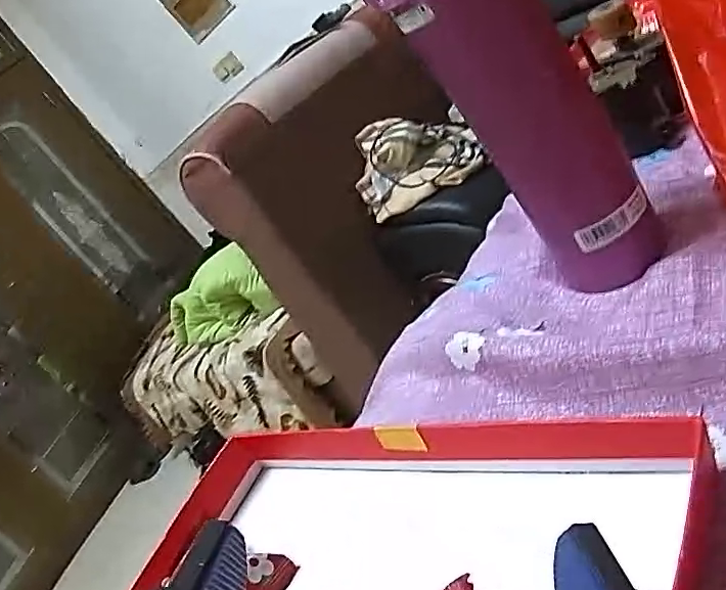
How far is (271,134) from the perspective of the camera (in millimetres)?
1286

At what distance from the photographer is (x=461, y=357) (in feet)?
1.01

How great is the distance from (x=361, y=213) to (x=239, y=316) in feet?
2.18

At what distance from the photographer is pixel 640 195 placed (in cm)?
29.6

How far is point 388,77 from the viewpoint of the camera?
1.52 m

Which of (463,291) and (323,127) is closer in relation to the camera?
(463,291)

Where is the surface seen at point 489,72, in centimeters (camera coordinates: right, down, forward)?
(5.5, -10.2, 26.9)

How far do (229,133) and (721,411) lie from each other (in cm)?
117.3

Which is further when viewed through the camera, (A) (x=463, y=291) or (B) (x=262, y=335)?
(B) (x=262, y=335)

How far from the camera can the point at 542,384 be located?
26.8 cm

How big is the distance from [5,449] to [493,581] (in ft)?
9.64

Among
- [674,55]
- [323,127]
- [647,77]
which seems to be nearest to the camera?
[674,55]

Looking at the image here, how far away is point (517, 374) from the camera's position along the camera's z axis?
279 millimetres

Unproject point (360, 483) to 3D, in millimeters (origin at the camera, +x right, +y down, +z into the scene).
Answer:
(-2, 91, 295)

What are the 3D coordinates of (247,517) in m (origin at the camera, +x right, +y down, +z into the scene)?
(-0.065, 0.122, 0.329)

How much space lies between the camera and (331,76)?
140.3 centimetres

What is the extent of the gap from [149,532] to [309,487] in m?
2.26

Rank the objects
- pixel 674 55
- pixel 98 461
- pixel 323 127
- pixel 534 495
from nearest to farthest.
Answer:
pixel 534 495, pixel 674 55, pixel 323 127, pixel 98 461

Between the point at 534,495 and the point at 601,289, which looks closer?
the point at 534,495

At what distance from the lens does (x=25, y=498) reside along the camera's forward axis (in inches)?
99.77

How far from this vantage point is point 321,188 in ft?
4.46

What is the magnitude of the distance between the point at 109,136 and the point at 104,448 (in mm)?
1637

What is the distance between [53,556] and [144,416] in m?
0.92
